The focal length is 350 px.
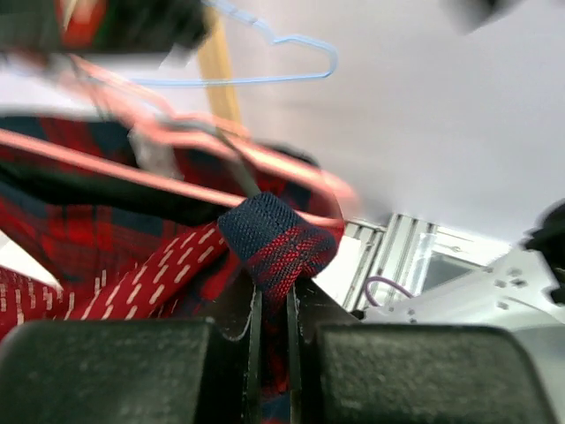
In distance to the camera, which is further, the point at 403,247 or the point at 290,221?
the point at 403,247

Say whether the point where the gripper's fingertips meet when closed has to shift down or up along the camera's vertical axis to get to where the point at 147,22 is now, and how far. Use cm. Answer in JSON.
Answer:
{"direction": "up", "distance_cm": 8.5}

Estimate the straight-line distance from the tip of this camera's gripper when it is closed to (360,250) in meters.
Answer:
0.52

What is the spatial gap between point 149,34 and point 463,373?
0.438ft

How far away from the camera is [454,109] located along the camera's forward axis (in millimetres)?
474

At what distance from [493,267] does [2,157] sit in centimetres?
40.3

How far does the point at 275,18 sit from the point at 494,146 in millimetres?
364

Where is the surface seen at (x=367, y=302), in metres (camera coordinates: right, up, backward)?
(0.141, -0.147, -0.579)

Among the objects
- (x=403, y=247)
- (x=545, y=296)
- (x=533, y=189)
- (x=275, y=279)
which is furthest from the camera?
(x=403, y=247)

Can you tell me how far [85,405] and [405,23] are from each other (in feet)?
1.63

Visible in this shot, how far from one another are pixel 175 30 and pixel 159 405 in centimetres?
13.4

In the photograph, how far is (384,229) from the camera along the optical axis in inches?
26.79

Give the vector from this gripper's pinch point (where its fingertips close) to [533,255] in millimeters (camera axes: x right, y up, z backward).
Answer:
(203, -13, -125)

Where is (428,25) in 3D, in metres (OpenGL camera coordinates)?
(0.175, 0.230, -0.412)

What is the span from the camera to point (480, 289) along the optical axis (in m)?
0.30

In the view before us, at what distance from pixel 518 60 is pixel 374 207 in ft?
1.15

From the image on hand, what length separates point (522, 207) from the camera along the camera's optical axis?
1.764 ft

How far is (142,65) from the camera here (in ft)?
2.24

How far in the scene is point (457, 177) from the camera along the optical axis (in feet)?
1.82

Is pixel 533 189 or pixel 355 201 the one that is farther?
pixel 355 201

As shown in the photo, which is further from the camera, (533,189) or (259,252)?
(533,189)

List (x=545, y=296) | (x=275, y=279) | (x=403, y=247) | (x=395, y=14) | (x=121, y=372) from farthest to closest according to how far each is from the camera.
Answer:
1. (x=403, y=247)
2. (x=395, y=14)
3. (x=545, y=296)
4. (x=275, y=279)
5. (x=121, y=372)

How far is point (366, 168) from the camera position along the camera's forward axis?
62.8 centimetres

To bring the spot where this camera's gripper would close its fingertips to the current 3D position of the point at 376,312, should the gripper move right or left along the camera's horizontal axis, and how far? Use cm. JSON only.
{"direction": "right", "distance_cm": 11.2}

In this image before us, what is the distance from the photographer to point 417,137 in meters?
0.53

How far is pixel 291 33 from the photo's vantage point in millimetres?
502

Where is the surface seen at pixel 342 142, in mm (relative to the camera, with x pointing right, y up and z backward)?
(103, 129, -610)
